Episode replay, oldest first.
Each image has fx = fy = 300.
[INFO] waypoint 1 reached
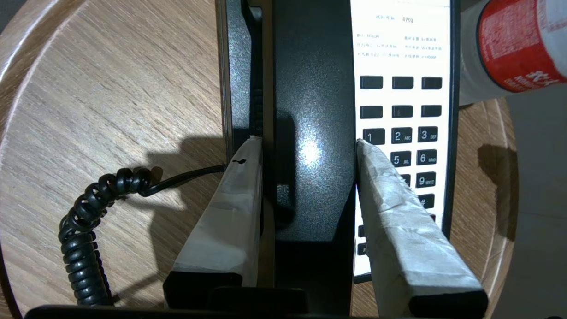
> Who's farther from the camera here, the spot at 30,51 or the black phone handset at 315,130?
The spot at 30,51 sits farther back.
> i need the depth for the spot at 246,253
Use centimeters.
It's about 6.3 centimetres away.
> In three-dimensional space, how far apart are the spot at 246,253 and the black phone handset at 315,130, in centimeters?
Just about 4.8 centimetres.
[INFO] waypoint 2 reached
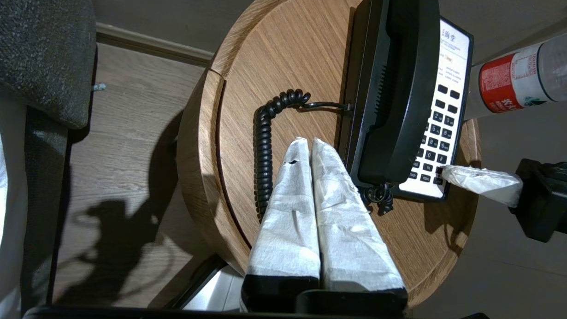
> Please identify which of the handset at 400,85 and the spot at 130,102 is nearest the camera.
The nearer one is the handset at 400,85.
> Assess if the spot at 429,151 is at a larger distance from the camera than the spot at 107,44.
No.
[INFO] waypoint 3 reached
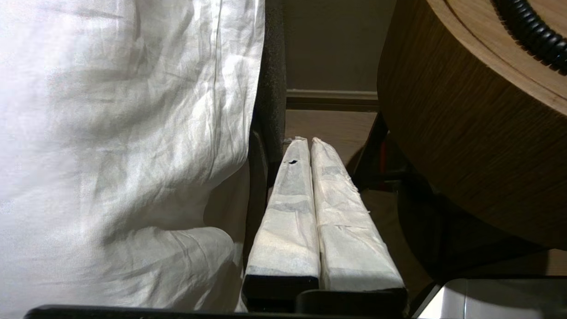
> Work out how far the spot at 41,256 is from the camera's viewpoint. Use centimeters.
It's 13.2 centimetres away.
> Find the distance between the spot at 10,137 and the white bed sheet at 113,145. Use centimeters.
Roughly 4.1 centimetres in a straight line.
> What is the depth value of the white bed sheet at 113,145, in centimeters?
15.8 centimetres, roughly.
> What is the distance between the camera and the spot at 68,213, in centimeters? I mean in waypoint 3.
It's 13.5 centimetres away.
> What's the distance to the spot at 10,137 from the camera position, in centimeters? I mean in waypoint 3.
12.9 centimetres from the camera.
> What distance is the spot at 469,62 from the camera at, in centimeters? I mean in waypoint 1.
Estimated at 19.0 centimetres.
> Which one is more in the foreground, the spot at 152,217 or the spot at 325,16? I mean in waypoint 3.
The closer one is the spot at 152,217.
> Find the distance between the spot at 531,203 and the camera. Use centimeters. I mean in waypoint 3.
About 25.0 centimetres from the camera.
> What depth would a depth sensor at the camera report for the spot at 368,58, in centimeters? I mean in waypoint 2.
About 30.2 centimetres.
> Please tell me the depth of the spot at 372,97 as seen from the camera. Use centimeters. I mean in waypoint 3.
About 86.1 centimetres from the camera.
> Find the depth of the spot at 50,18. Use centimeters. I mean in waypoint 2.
It's 34.3 centimetres away.
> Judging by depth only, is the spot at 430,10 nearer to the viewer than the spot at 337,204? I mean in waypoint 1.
No.
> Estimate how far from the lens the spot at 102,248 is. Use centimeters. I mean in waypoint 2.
The camera is 75.4 centimetres from the spot at 102,248.
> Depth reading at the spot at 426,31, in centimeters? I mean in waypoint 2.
Its depth is about 27.7 centimetres.
